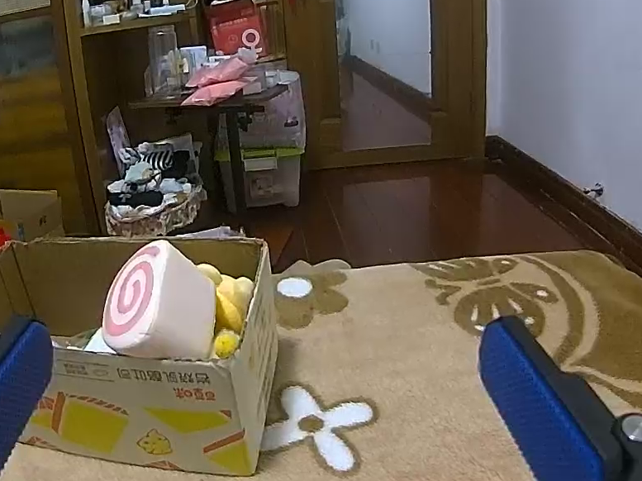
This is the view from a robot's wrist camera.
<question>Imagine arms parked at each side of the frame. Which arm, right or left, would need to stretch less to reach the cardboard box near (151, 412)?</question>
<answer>left</answer>
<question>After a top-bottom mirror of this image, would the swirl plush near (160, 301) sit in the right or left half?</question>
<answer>left</answer>
